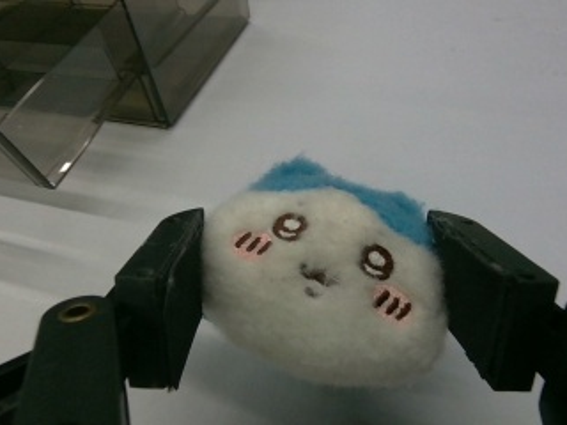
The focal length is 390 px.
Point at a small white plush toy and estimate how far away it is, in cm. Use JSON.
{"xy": [323, 285], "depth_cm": 7.4}
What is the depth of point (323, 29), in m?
0.28
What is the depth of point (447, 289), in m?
0.08
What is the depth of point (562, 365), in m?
0.06
